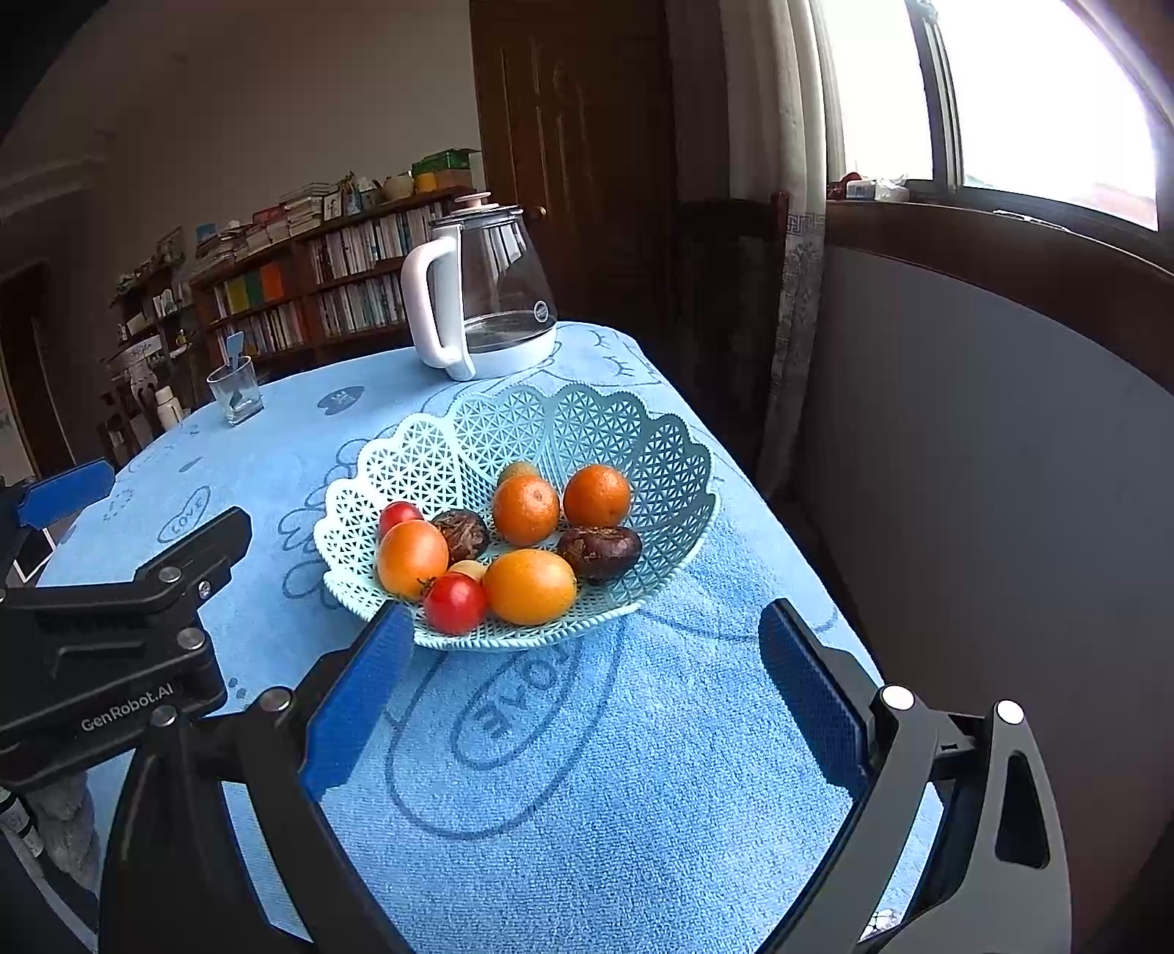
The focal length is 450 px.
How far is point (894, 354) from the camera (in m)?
0.658
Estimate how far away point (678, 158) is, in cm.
133.5
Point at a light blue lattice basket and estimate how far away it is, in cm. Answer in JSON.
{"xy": [446, 461], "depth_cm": 30.1}
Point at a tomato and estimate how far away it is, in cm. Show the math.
Pixel: (454, 604)
Edges: (430, 588), (481, 621)
Apparent size = sqrt((481 - 430)^2 + (621 - 588)^2) = 61 px
True size: about 2.7 cm
Distance = focal length * true size / apparent size = 450 * 2.7 / 61 = 19.9 cm
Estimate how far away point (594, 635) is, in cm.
20.5
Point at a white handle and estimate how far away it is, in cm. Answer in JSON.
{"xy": [413, 276], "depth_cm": 37.4}
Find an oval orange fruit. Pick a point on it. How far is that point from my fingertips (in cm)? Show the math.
Where the fingertips would meet: pixel (585, 605), depth: about 12.9 cm
Oval orange fruit: pixel (523, 501), depth: about 24.3 cm
Forward = object depth - fingertip depth = 24.3 - 12.9 = 11.4 cm
Right of the fingertips: about -3.3 cm
Down from the fingertips: about -2.5 cm
Distance = sqrt(forward^2 + right^2 + down^2) = sqrt(11.4^2 + (-3.3)^2 + (-2.5)^2) = 12.1 cm
